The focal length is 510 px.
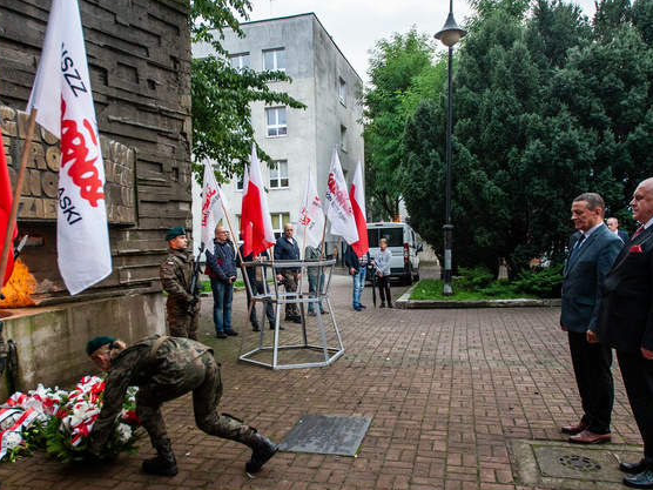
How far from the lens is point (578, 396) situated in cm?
517

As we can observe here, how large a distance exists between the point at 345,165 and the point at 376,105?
199 inches

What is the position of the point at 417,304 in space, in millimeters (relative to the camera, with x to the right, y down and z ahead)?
(2268, 1498, 12552)

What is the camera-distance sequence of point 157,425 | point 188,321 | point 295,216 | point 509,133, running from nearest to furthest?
point 157,425
point 188,321
point 509,133
point 295,216

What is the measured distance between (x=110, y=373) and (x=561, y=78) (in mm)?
12417

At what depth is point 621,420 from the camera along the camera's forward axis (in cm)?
444

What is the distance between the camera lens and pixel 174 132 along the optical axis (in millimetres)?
7782

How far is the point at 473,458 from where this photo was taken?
3774 mm

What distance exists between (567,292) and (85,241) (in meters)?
3.66

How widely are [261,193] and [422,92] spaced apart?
21.1 meters

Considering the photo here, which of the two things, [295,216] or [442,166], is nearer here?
[442,166]

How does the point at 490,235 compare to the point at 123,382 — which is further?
the point at 490,235

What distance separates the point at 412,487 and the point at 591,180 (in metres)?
10.7

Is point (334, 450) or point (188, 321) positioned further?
point (188, 321)

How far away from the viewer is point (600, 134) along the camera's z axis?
12285mm

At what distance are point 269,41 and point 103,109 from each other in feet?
76.8

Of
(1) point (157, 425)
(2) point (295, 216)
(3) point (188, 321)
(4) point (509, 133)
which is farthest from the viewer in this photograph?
(2) point (295, 216)

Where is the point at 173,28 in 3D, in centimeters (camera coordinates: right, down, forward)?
(-227, -320, 777)

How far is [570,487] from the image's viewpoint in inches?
130

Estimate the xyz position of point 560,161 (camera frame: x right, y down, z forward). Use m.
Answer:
(5.45, -1.93, 11.77)

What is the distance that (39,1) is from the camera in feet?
19.1

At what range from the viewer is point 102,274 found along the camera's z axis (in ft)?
10.4

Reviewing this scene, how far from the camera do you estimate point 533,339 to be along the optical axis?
816 cm
